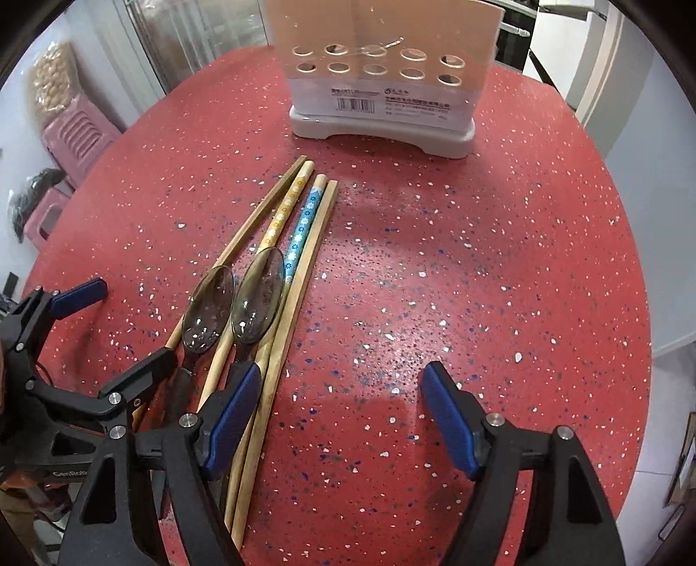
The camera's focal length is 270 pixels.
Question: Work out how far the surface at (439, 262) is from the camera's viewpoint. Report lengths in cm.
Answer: 14.5 centimeters or so.

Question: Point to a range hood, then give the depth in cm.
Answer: There isn't a range hood in this view.

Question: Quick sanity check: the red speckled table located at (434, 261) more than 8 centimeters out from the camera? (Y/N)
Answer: Y

